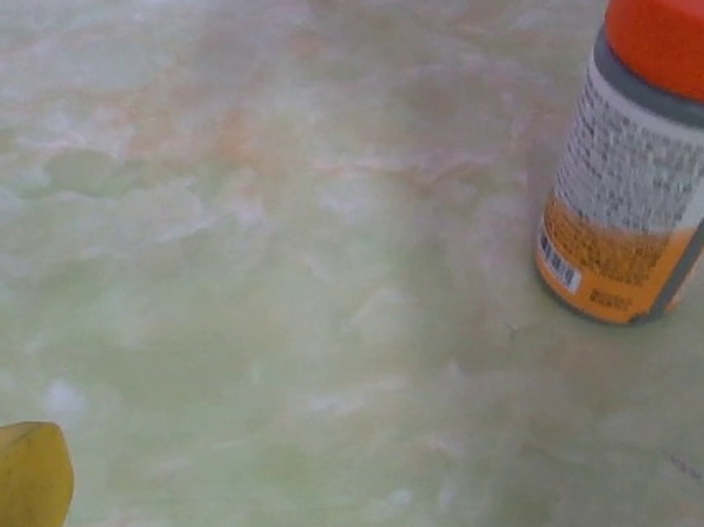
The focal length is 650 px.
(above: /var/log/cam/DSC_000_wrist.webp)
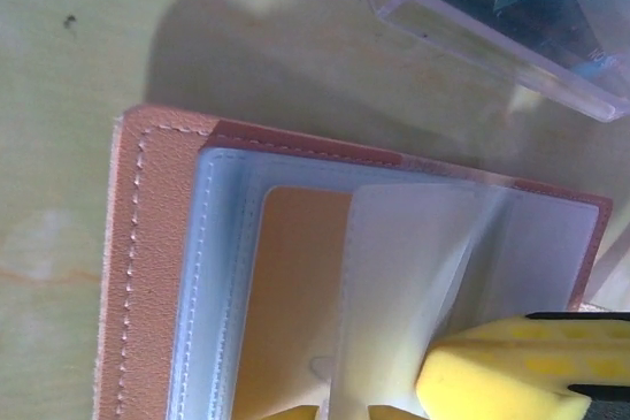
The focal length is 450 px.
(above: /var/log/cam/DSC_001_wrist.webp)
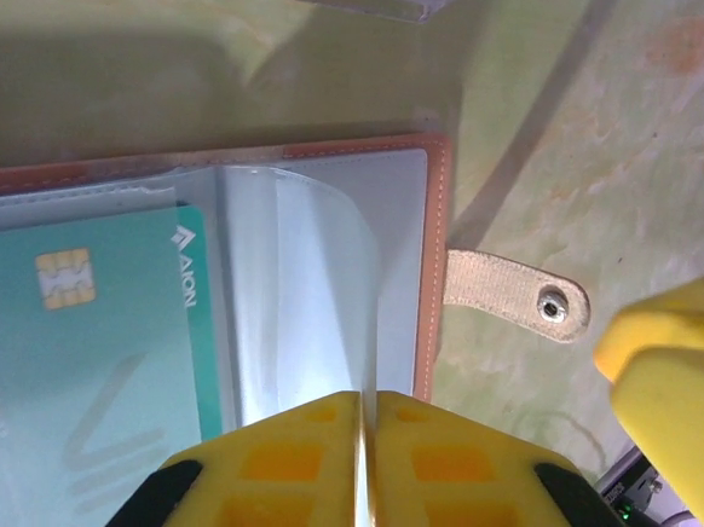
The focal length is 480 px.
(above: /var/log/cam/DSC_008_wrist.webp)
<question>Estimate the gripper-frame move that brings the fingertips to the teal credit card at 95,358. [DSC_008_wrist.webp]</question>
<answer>left 5.4 centimeters; up 0.5 centimeters; forward 0.0 centimeters</answer>
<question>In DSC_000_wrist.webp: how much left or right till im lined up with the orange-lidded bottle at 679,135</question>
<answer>right 6.8 centimeters</answer>
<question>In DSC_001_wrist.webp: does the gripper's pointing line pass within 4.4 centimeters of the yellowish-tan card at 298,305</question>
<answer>yes</answer>
